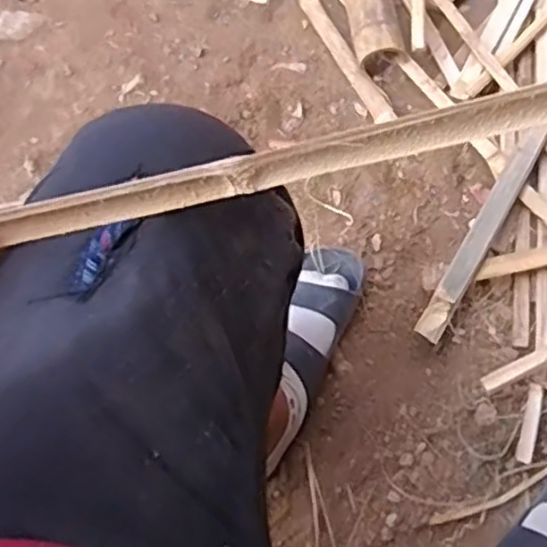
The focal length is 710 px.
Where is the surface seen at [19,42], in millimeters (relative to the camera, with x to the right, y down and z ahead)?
(-360, -337, 1074)

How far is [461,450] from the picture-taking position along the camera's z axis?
0.769 meters

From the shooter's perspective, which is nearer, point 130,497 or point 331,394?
point 130,497

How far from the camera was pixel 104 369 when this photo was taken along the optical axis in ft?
1.412

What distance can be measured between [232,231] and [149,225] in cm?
5.0

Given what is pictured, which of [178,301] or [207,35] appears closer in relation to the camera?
[178,301]

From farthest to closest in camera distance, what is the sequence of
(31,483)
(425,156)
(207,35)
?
(207,35) → (425,156) → (31,483)

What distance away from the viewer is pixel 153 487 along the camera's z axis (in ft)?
1.464

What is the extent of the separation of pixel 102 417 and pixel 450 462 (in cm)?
45.5

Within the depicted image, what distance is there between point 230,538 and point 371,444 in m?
0.377

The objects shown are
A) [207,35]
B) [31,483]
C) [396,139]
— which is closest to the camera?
[396,139]

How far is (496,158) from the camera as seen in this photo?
0.845 metres

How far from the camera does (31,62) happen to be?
1.066 meters

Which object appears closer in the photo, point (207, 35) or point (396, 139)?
point (396, 139)

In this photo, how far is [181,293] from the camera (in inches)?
17.23

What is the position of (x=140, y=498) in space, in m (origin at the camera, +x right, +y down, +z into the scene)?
(-0.071, 0.125, 0.445)

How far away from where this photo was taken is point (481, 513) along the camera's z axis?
0.757 m

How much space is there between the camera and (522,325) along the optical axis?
0.795 metres

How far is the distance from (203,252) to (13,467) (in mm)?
150

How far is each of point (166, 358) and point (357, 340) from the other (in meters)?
0.436

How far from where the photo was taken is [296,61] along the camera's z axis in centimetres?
98.9

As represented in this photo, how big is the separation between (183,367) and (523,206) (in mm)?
538

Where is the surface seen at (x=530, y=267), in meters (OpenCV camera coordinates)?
(0.297, -0.006, 0.796)
